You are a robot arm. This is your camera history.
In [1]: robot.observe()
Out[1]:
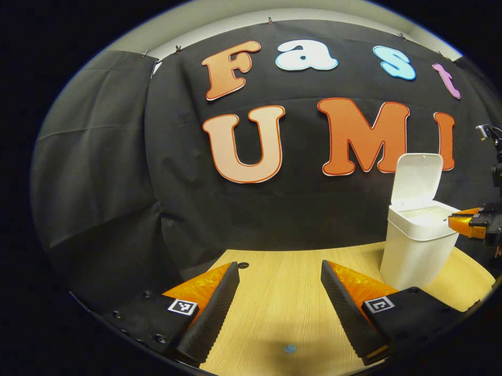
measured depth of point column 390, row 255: 31.0 centimeters
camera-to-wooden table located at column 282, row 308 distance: 33.3 centimeters
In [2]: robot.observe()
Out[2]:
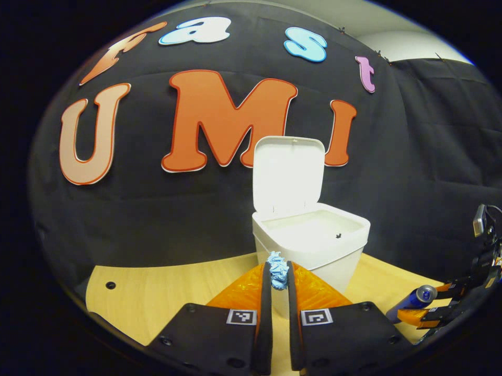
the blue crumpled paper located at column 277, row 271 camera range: 11.9 centimeters
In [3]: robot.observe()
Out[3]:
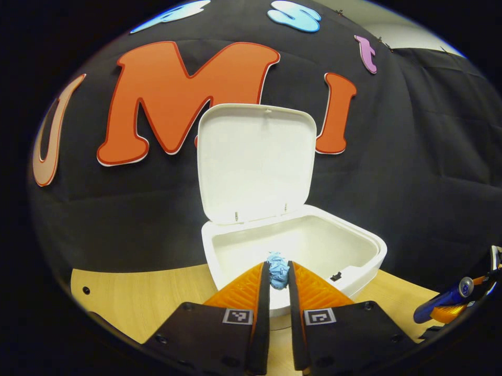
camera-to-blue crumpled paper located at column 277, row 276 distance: 11.4 centimeters
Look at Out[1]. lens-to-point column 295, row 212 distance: 56.6 centimeters
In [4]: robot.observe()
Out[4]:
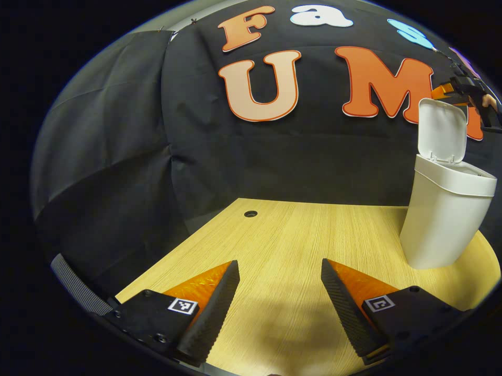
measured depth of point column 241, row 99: 50.0 centimeters
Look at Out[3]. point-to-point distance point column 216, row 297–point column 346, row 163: 56.6 centimeters
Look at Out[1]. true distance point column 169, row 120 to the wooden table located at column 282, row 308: 83.7 centimeters
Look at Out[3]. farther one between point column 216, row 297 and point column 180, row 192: point column 180, row 192
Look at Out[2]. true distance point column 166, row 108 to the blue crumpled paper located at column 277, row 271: 43.5 centimeters
